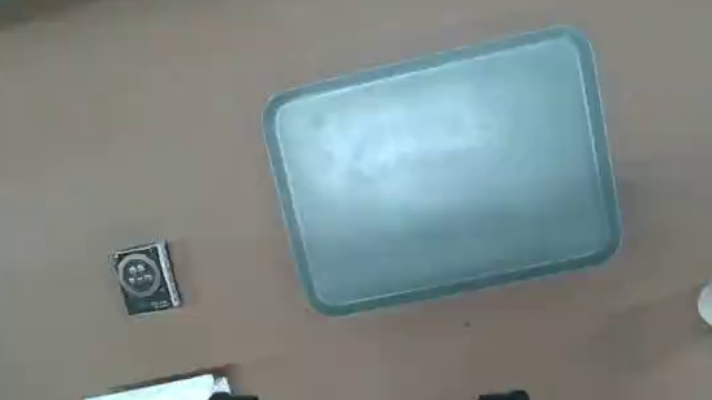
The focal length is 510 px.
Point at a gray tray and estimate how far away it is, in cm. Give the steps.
Pixel: (441, 173)
Edge pixels: (283, 213), (606, 138)
Apparent size = sqrt((606 - 283)**2 + (213 - 138)**2) = 332 px
Actual size ~ 35.3 cm
Distance = focal length * actual size / apparent size = 510 * 35.3 / 332 = 54.2 cm
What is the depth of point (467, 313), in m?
0.562
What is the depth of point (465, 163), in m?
0.538
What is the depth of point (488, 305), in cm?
55.9
